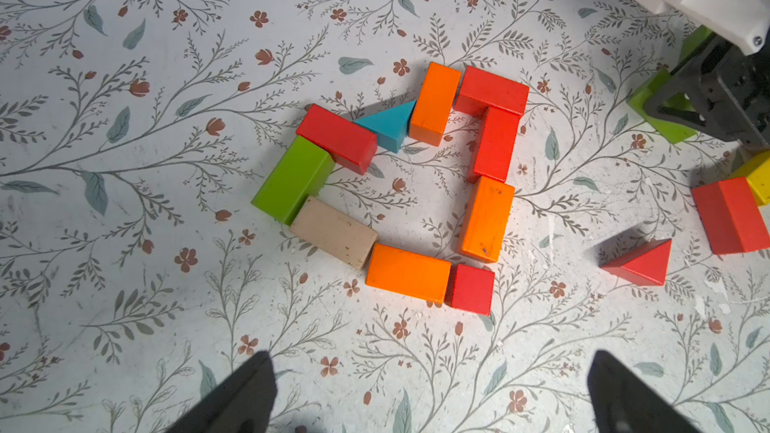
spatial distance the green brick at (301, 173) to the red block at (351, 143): 4.4 cm
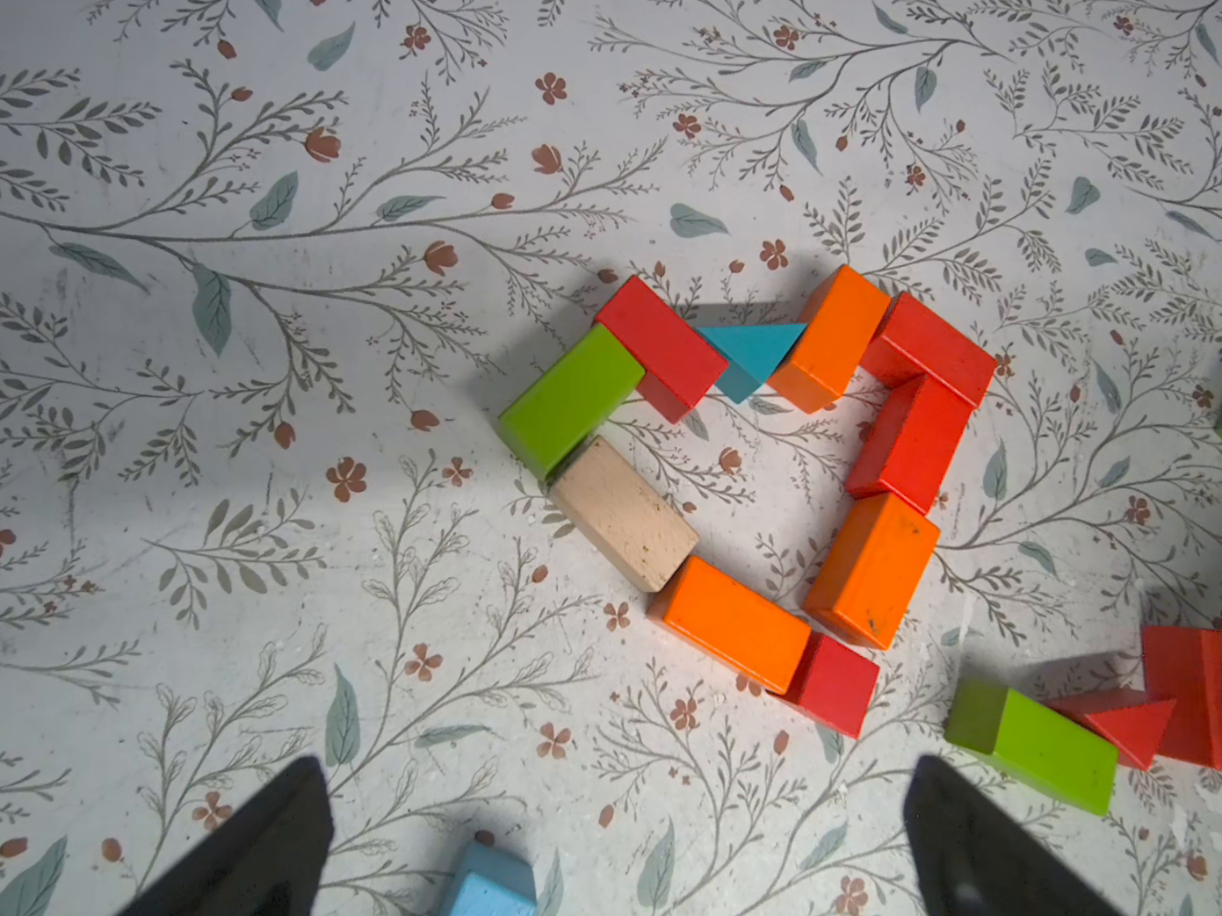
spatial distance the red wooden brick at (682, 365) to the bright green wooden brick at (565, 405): 5.5 cm
